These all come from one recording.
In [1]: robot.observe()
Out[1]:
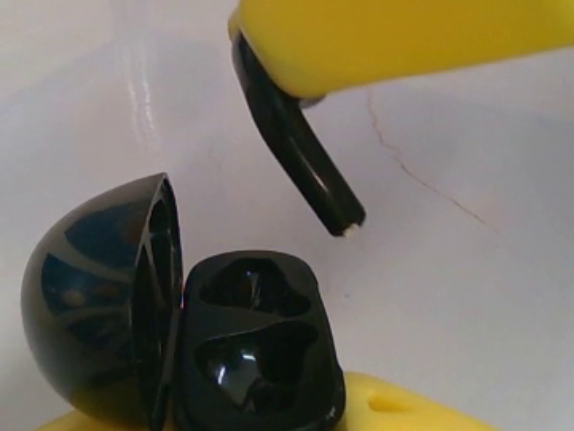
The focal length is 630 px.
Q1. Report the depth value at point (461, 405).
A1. In camera coordinates, point (461, 405) has a depth of 21.3 centimetres.

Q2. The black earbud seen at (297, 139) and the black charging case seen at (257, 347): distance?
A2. The black earbud seen at (297, 139) and the black charging case seen at (257, 347) sit about 2.8 centimetres from each other.

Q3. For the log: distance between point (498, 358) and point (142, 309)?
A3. Point (142, 309) lies at a distance from point (498, 358) of about 18.8 centimetres.

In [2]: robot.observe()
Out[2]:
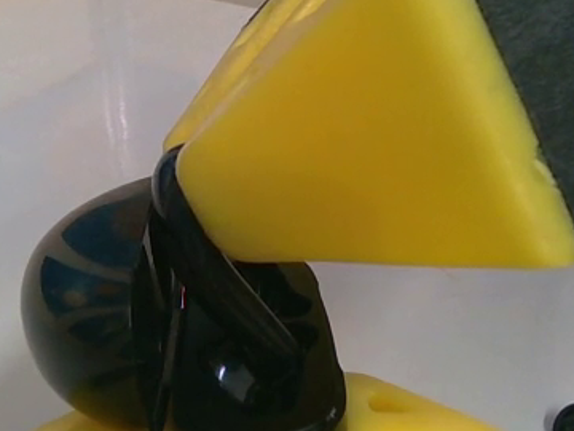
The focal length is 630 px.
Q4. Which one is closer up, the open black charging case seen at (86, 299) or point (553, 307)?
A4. Weighing the open black charging case seen at (86, 299) against point (553, 307) for camera distance, the nearer is the open black charging case seen at (86, 299).

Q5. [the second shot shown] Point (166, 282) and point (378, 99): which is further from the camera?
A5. As for point (166, 282) and point (378, 99), the farther away is point (166, 282).

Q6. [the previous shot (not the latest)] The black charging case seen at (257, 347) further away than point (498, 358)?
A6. no

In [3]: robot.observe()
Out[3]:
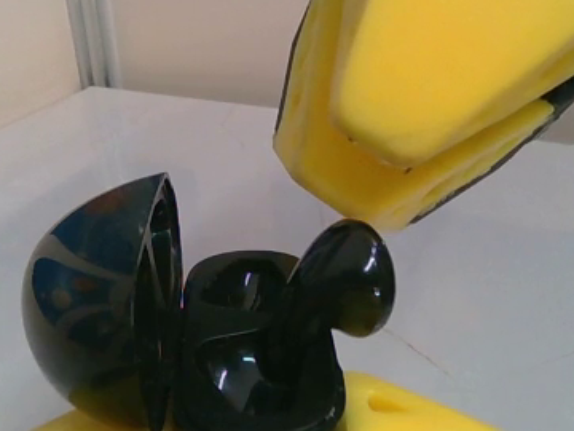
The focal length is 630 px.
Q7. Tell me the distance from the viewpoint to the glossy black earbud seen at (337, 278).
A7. Measured from the camera, the glossy black earbud seen at (337, 278) is 7.8 centimetres away.

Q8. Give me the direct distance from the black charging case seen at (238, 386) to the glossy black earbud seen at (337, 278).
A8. distance from the black charging case seen at (238, 386) to the glossy black earbud seen at (337, 278) is roughly 1.8 centimetres

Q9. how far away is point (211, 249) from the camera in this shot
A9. Seen from the camera, point (211, 249) lies at a depth of 42.3 centimetres.

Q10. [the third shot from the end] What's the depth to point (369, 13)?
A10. By my estimate, point (369, 13) is 6.8 centimetres from the camera.

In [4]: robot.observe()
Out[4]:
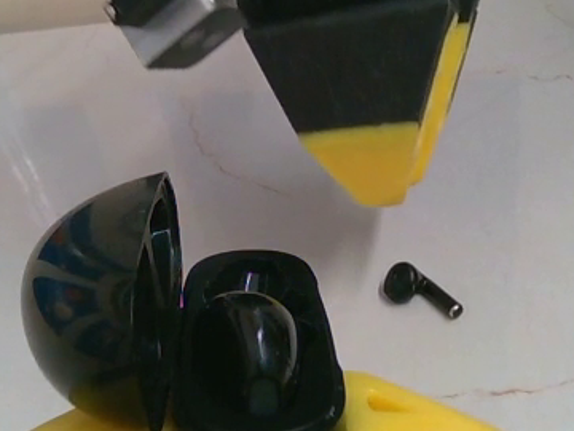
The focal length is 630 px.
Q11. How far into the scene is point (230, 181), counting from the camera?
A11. The estimated depth of point (230, 181) from the camera is 35.7 centimetres.

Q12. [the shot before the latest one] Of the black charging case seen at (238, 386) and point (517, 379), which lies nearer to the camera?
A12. Between point (517, 379) and the black charging case seen at (238, 386), the nearer to the camera turns out to be the black charging case seen at (238, 386).

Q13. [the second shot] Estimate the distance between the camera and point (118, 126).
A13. The distance from the camera to point (118, 126) is 40.6 centimetres.

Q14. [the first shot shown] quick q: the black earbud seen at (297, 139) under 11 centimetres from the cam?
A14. yes

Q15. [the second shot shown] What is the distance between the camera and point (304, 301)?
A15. The camera is separated from point (304, 301) by 9.1 centimetres.

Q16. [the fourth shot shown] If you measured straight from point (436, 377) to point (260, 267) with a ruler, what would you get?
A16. Straight-line distance, point (436, 377) to point (260, 267): 14.9 centimetres.

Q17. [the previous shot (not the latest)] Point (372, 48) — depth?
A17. The estimated depth of point (372, 48) from the camera is 8.4 centimetres.

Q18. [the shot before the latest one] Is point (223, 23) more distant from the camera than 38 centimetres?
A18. yes

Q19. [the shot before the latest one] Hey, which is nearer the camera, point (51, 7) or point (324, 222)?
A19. From the camera's viewpoint, the closer of point (51, 7) and point (324, 222) is point (324, 222).

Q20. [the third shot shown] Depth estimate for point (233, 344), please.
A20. The depth at point (233, 344) is 8.1 centimetres.

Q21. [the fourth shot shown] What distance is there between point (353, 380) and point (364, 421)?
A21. Taking depth into account, point (353, 380) and point (364, 421) are 0.9 centimetres apart.

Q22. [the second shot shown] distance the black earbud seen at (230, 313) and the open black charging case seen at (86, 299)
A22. Taking depth into account, the black earbud seen at (230, 313) and the open black charging case seen at (86, 299) are 1.8 centimetres apart.

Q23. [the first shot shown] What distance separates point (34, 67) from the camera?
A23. The distance between the lens and point (34, 67) is 41.9 centimetres.

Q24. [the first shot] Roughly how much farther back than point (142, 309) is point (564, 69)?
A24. Point (564, 69) sits deeper in the scene than point (142, 309), by 36.3 centimetres.

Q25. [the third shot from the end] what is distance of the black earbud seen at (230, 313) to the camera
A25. The black earbud seen at (230, 313) has a depth from the camera of 7.6 centimetres.

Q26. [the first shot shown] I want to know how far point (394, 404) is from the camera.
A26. Along the camera's viewing axis, point (394, 404) is 7.9 centimetres out.

